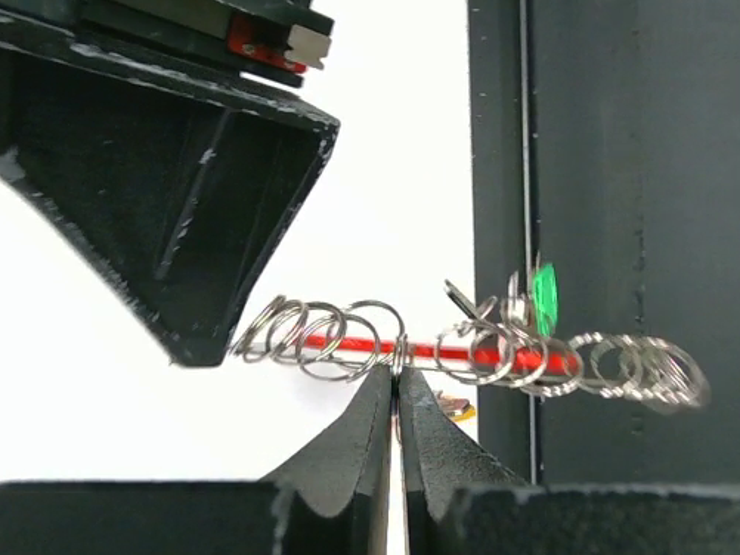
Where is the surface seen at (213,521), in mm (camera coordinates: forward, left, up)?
(32, 9, -14)

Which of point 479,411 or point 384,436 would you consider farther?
point 479,411

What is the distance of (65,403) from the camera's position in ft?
1.036

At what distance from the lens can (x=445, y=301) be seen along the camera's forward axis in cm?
32.5

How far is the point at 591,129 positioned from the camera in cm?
32.6

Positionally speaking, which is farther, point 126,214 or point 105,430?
point 105,430

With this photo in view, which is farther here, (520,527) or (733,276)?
(733,276)

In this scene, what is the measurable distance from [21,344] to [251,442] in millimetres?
133

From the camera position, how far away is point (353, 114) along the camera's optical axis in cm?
32.5

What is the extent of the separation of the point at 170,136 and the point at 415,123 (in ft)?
0.728

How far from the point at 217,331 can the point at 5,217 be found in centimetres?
22.8

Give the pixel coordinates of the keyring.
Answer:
(632,366)

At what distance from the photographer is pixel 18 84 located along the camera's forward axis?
4.01 inches

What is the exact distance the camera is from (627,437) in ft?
1.060

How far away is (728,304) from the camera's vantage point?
1.068ft

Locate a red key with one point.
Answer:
[370,346]

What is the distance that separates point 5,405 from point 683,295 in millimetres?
381

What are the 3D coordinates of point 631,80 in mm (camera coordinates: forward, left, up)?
(327, -149, 112)

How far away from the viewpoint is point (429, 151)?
327 mm
